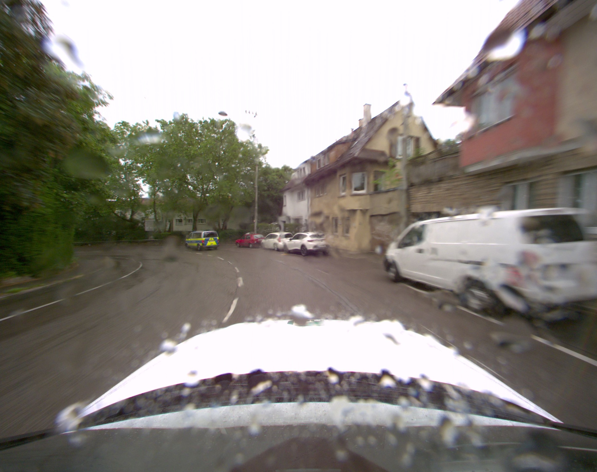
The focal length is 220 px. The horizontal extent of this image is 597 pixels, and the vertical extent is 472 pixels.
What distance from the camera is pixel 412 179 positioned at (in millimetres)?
11281

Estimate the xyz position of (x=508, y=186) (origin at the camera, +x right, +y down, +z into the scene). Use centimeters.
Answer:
(682, -156, 740)

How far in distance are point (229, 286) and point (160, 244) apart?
32.2m

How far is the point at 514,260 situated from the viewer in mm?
3479

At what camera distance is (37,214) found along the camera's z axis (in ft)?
29.0

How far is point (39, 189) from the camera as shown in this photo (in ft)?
28.4

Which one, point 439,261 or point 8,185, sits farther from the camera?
point 8,185

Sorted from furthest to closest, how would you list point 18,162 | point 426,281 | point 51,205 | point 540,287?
point 51,205, point 18,162, point 426,281, point 540,287

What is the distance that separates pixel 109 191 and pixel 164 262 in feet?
21.5

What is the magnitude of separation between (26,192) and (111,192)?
9.29m

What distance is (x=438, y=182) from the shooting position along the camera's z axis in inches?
381

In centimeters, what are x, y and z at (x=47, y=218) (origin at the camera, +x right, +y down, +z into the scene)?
(-1107, -69, 970)

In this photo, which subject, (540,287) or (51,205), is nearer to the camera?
(540,287)

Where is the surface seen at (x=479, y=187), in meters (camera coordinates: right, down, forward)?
(6.37, -1.68, 8.04)

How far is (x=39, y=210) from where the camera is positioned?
911 centimetres

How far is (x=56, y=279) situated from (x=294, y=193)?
20.7 metres

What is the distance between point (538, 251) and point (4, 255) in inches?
616

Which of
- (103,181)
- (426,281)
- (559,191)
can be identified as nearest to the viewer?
(426,281)

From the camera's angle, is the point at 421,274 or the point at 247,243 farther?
the point at 247,243

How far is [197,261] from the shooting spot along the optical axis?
14246 millimetres

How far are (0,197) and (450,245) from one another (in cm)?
1398

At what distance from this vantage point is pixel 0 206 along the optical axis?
7759mm

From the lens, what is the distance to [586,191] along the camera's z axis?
17.4 feet
